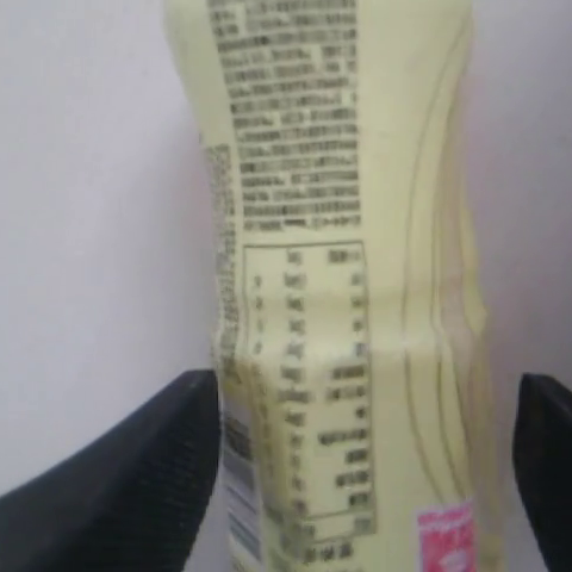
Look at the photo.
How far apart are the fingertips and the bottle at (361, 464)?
The gap is 0.7 inches.
